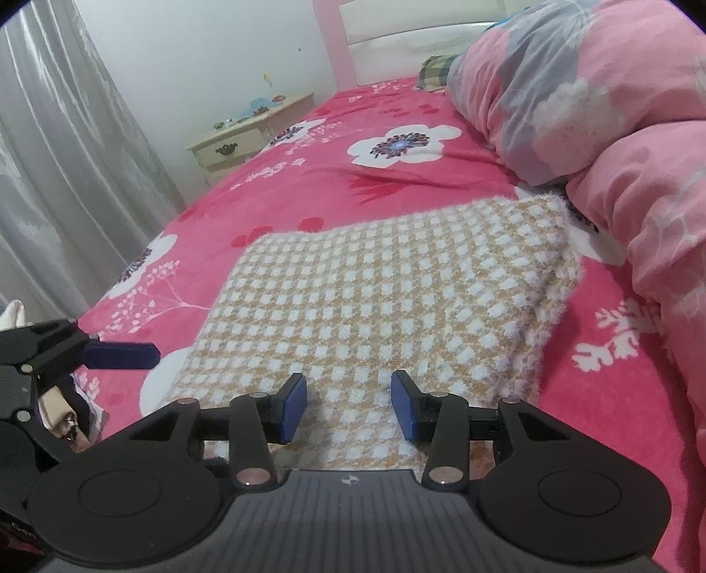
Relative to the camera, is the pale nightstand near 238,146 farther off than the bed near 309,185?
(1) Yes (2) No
1
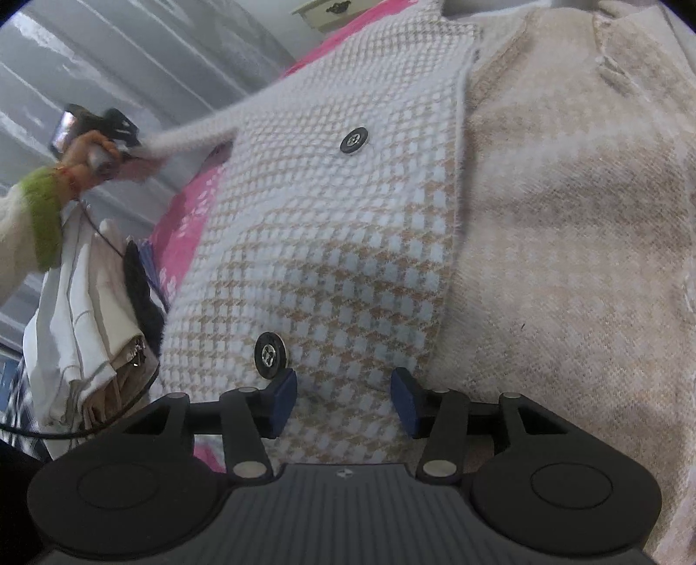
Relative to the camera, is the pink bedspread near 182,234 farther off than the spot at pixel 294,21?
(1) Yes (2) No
2
